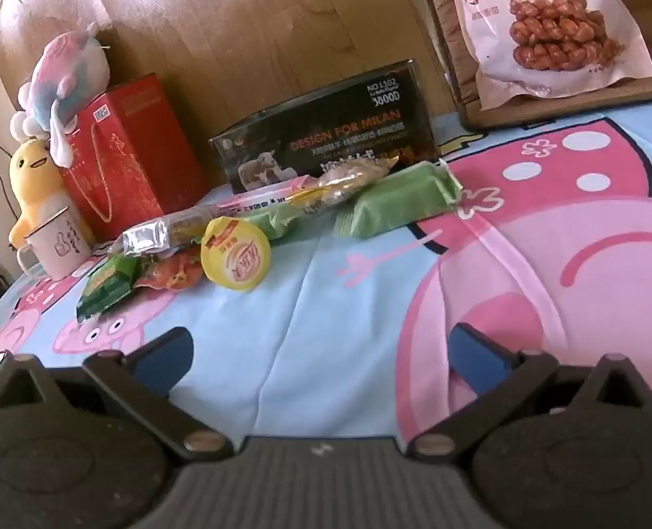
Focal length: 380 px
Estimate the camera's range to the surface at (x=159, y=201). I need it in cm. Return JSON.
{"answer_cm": 46.4}
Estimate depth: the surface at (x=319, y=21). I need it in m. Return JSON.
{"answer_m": 0.407}
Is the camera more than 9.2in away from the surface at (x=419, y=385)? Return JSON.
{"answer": false}
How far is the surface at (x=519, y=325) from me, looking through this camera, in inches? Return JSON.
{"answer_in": 5.6}
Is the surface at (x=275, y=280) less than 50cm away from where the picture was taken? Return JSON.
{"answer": true}
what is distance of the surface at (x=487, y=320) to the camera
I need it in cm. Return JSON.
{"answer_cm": 15.2}
